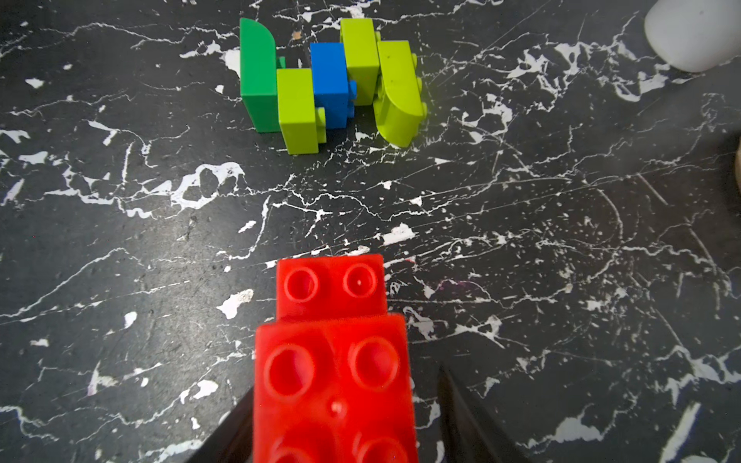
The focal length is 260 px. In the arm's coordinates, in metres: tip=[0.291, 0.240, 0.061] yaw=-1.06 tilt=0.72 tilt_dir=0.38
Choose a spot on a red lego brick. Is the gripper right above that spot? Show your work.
Red lego brick: pixel (325, 286)
Going straight down, the gripper lands at: (361, 383)
Offset right in the image ~ -0.014 m
Offset up in the image ~ 0.030 m
Image right, in the arm's axes = (cos(yaw), sin(yaw)) = (cos(-1.06), sin(-1.06)) = (0.489, -0.872)
Image up, in the arm's axes = (-sin(yaw), cos(yaw)) = (0.872, 0.489)
Move = offset right * image right + offset up * image up = -0.014 * (0.489, -0.872) + 0.030 * (0.872, 0.489) = (0.019, 0.027) m
New position = tip + move = (0.291, 0.240) + (0.019, 0.027) = (0.310, 0.267) m
Length of the move = sqrt(0.019**2 + 0.027**2) = 0.033 m
Lined up (within 0.02 m)? 0.033 >= 0.02, so no
